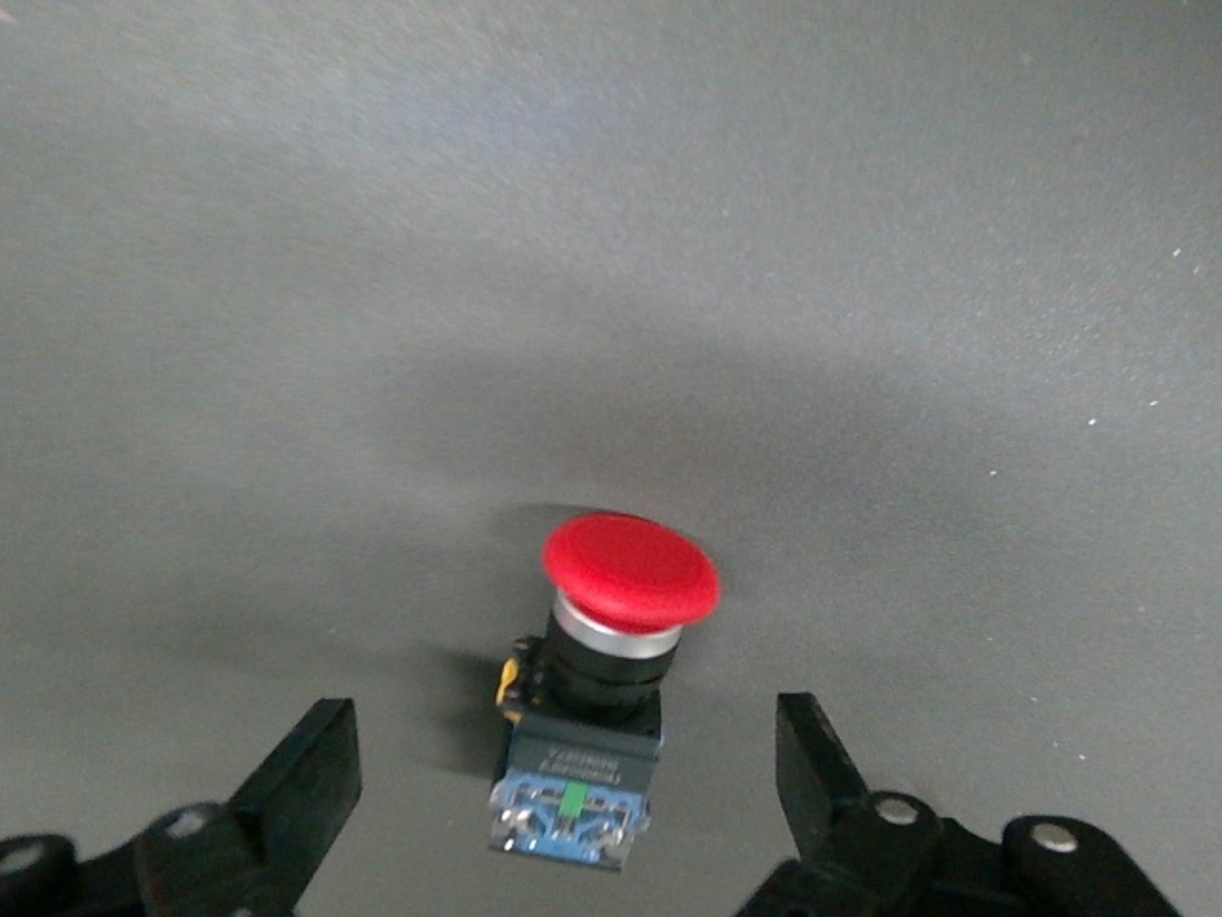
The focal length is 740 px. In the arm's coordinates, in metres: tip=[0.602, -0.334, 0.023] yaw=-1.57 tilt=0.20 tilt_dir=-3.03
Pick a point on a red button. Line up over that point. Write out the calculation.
Red button: at (611, 669)
Spot straight below the gripper: (570, 744)
Error right in the image ≈ 0.009 m
Error up in the image ≈ 0.019 m
Image right, in the arm's axes = (cos(yaw), sin(yaw)) = (cos(-1.57), sin(-1.57)) = (0.001, -1.000)
Image up, in the arm's axes = (-sin(yaw), cos(yaw)) = (1.000, 0.001)
Move = error right × image right + error up × image up = 0.009 × (0.001, -1.000) + 0.019 × (1.000, 0.001) = (0.019, -0.009) m
Target = tip + move = (0.602, -0.334) + (0.019, -0.009) = (0.621, -0.343) m
Length of the move = √(0.019² + (-0.009)²) = 0.021 m
Lined up already (within 0.02 m)? 0.021 ≥ 0.02, so no
